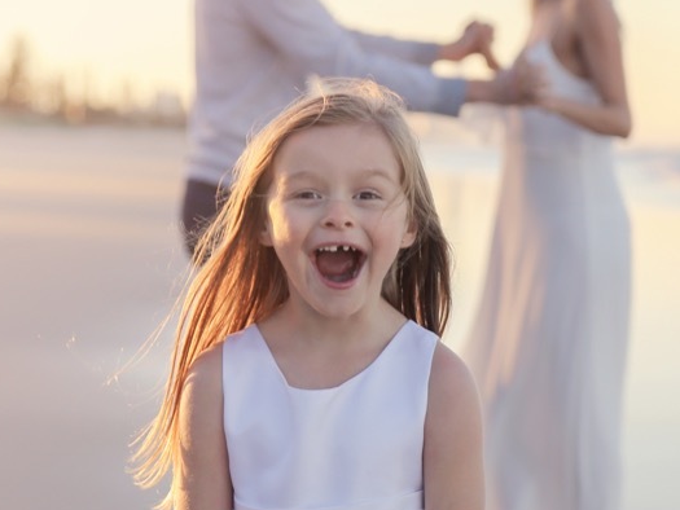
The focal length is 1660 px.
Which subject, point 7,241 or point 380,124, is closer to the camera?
point 380,124

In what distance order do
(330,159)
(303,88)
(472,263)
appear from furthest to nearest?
(472,263) > (303,88) > (330,159)

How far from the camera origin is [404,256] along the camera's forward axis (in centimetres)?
273

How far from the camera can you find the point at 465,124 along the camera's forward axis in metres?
5.45

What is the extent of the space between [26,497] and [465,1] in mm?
22915

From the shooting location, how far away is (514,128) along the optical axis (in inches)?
207

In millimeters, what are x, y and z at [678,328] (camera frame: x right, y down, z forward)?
(2088, 451, 10238)

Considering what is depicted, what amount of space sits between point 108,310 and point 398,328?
8.69 metres

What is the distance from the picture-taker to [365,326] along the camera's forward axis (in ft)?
8.26

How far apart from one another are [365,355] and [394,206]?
228 millimetres

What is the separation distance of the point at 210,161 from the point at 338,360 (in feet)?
7.60

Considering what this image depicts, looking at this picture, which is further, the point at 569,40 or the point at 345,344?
the point at 569,40

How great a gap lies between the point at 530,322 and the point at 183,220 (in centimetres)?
119

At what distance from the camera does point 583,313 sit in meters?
5.14

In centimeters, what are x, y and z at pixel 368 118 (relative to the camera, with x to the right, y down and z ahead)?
(4, -21, 252)

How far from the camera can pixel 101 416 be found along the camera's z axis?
7422 mm

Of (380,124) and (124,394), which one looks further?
(124,394)

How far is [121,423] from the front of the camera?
7.25 metres

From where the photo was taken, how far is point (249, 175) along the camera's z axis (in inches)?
102

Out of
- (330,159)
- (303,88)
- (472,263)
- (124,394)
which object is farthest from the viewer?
(472,263)

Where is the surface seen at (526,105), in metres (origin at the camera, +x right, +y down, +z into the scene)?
(0.51, -0.41, 4.56)

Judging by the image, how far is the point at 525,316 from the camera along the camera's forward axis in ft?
17.1

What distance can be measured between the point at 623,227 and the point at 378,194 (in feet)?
9.31
